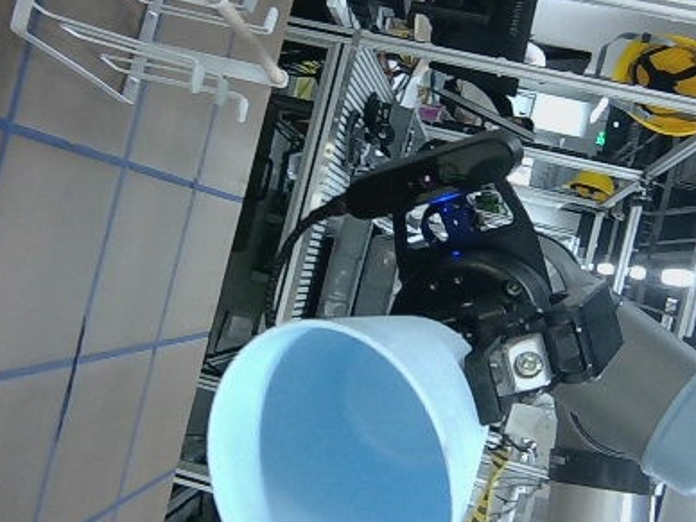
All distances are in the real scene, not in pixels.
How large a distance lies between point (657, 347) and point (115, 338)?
78.1 cm

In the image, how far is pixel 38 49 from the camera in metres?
0.799

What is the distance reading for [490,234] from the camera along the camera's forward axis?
36.8cm

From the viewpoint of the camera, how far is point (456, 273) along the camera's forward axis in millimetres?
369

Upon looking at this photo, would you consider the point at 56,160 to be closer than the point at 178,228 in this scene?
Yes

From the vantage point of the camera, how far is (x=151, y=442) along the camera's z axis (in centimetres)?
126.1

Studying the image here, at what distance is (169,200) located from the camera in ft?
3.759

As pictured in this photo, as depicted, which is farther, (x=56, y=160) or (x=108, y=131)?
(x=108, y=131)

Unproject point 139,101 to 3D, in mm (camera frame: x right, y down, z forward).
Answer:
(-246, -189, 1004)

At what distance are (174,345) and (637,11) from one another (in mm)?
1044

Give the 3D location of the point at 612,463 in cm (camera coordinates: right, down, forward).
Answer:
(16.6, 12.7, 52.1)

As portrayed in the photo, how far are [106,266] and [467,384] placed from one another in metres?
0.798

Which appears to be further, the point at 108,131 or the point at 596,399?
the point at 108,131

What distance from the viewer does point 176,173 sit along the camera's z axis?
114.5 cm

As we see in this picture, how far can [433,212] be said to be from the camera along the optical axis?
1.351 feet

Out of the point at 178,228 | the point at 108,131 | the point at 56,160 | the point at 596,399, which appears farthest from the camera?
the point at 178,228

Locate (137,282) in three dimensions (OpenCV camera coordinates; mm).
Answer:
(-275, 28, 1115)

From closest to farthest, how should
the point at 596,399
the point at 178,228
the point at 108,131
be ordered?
the point at 596,399
the point at 108,131
the point at 178,228

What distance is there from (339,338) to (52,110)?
0.621 m

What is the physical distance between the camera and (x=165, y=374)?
4.122 ft

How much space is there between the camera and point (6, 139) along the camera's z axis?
31.12 inches

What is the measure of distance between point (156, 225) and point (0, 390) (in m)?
0.317

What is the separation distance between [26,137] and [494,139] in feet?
1.875
